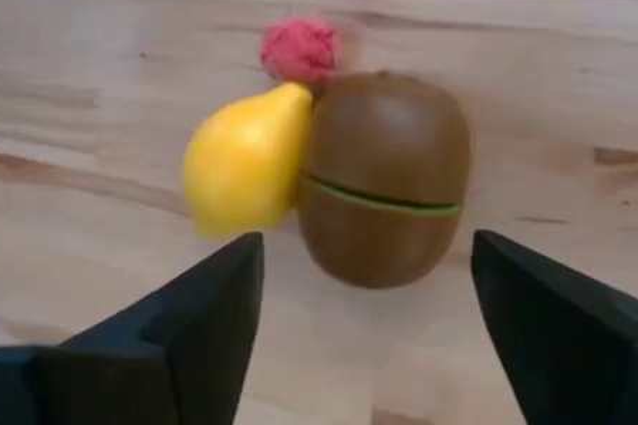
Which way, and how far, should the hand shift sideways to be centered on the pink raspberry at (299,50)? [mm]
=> 20 mm left
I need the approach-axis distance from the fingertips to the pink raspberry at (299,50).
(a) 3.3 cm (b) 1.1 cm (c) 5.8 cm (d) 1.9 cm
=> c
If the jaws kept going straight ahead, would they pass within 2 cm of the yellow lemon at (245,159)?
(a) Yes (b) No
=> b
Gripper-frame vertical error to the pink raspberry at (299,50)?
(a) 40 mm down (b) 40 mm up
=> b
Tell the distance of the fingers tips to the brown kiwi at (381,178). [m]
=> 0.023 m
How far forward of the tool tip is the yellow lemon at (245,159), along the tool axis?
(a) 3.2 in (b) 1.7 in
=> b
